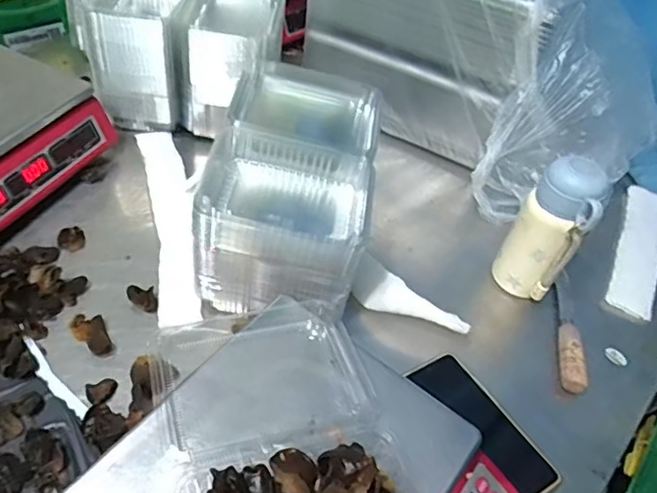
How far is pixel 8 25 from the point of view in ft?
3.344

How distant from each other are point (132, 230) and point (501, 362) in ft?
1.609

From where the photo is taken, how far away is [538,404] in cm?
63.2

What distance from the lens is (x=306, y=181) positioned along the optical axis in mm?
635

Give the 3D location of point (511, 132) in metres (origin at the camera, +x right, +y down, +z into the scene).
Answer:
(0.257, -0.162, 0.819)

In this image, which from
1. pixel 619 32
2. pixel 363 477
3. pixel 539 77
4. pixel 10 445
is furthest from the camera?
pixel 619 32

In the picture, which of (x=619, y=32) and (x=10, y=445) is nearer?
(x=10, y=445)

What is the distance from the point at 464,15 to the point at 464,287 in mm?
373

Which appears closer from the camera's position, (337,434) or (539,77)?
(337,434)

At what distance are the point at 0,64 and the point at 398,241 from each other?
0.611 metres

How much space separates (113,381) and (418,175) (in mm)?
567

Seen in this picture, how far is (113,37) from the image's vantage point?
77.1 centimetres

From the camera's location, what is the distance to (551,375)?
2.166 feet

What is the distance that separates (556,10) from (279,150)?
1.387 feet

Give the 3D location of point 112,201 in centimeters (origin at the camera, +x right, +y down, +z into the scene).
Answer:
(-30.1, -6.2, 75.2)

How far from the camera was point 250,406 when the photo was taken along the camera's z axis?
1.540 ft

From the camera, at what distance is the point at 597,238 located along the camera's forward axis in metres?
0.852

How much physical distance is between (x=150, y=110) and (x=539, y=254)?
59.7 centimetres

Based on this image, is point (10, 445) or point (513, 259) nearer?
point (10, 445)

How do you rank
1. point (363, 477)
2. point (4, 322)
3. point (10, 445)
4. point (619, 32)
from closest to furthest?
point (363, 477) < point (10, 445) < point (4, 322) < point (619, 32)

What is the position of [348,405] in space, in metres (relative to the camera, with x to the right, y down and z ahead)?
(0.016, 0.135, 0.476)

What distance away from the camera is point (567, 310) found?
73.8 centimetres

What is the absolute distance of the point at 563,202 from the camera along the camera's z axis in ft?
2.099
